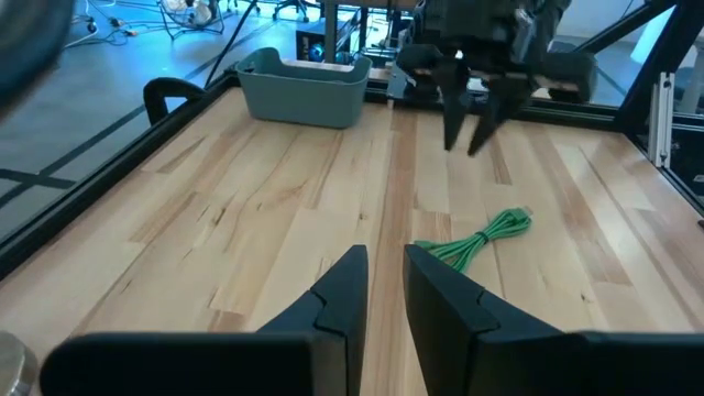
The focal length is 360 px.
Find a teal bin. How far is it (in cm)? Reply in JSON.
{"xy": [301, 95], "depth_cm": 55.9}
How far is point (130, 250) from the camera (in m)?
0.360
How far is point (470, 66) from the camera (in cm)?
34.3
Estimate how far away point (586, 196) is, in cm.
47.7
